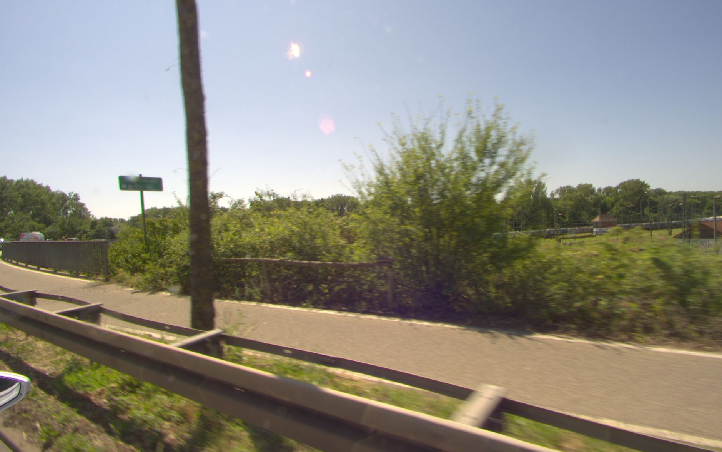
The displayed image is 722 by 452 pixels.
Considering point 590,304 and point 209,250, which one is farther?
point 590,304

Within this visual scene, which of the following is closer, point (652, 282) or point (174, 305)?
point (652, 282)

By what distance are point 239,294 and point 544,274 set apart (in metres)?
5.27

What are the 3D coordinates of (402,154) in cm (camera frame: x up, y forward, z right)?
(104, 573, 63)

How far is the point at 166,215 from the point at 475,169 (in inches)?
368

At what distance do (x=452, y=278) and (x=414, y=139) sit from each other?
213 centimetres

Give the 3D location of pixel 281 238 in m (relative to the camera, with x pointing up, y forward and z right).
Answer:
(-0.21, 6.97, -1.45)

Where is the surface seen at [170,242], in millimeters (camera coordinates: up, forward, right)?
(-383, 8919, -4468)

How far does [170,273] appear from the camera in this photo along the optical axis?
8.72 metres

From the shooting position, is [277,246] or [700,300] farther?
[277,246]

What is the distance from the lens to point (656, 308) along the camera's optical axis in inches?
163

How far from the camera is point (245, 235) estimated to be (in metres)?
7.70

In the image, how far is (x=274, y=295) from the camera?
6650mm

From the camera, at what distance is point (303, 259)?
6774 millimetres

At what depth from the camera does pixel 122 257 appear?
931 centimetres

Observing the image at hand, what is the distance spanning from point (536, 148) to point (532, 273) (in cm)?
192

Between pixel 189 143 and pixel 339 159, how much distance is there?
2834mm

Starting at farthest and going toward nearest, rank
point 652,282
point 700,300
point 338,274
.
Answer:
point 338,274, point 652,282, point 700,300

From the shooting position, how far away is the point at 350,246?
21.8 feet

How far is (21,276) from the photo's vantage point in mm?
11709

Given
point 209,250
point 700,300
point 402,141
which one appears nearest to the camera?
point 209,250

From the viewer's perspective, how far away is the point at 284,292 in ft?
22.0

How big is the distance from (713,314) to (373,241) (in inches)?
175
